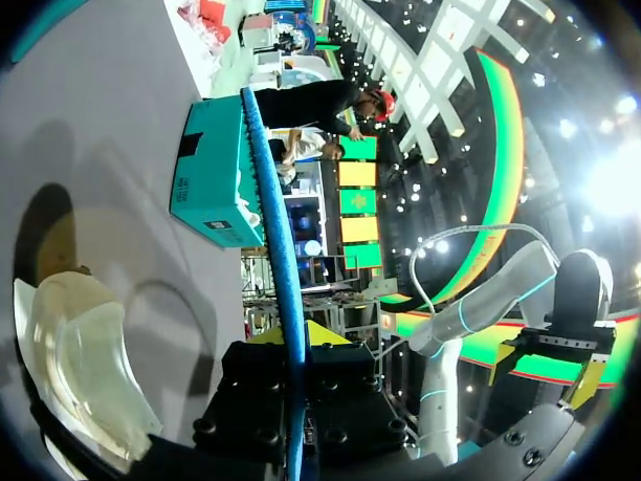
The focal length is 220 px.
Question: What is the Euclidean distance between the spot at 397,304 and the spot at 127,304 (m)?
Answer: 6.20

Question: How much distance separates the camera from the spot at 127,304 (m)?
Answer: 0.21

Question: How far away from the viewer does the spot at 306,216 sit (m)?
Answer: 6.35

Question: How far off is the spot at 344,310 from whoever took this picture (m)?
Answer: 2.60

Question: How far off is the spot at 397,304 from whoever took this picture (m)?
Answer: 5.68

